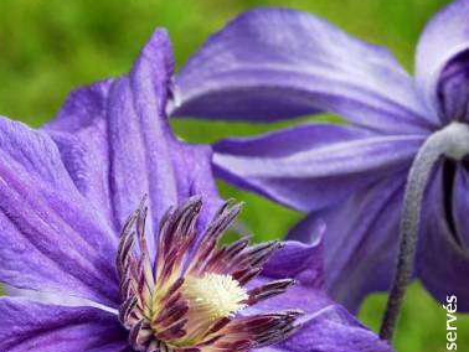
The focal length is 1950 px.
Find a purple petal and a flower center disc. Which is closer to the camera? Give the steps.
Purple petal: at (295, 74), depth ≈ 27.8 cm
Flower center disc: at (199, 299), depth ≈ 23.9 cm
Compare the depths: 23.9 < 27.8
Answer: flower center disc
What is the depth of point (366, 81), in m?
0.280
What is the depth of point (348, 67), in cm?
28.1
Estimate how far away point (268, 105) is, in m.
0.283
